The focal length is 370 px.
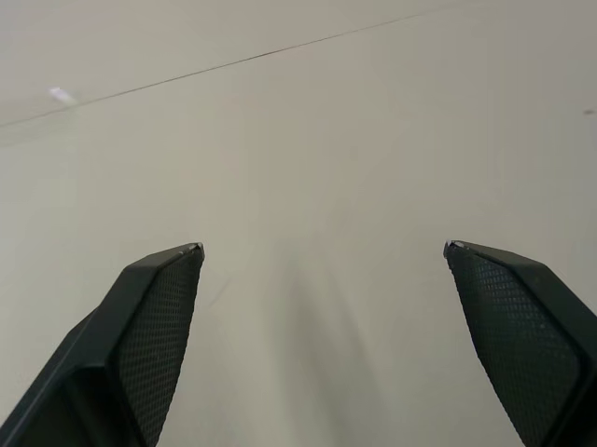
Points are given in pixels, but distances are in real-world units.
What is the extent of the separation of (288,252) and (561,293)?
0.427ft

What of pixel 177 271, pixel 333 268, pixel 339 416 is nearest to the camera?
pixel 177 271

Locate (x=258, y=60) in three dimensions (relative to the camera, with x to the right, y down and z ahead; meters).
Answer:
(-0.028, -0.123, 0.273)

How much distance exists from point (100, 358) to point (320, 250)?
0.135 metres

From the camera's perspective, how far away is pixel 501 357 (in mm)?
75

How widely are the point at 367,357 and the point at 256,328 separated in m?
0.050

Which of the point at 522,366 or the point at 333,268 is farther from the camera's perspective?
the point at 333,268

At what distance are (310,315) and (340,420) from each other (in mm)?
45

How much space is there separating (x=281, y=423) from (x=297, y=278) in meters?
0.063

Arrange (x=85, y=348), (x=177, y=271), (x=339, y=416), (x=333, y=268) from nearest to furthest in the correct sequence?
(x=85, y=348), (x=177, y=271), (x=339, y=416), (x=333, y=268)

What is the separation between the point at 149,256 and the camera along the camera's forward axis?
0.085 m

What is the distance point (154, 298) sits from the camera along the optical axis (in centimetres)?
7.0

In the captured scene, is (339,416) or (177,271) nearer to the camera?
(177,271)

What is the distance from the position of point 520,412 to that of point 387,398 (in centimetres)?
8.0

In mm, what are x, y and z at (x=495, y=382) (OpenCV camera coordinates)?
(43, 34, 78)

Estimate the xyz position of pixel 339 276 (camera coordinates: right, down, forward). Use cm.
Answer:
(2.0, 2.5, 17.6)

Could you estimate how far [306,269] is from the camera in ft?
0.589

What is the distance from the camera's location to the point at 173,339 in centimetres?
7.8

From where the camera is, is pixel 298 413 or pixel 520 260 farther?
pixel 298 413

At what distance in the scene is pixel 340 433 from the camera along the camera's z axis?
139 mm

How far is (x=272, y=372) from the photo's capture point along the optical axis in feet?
0.503

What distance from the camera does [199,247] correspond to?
101 mm

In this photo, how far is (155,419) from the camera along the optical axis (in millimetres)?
69
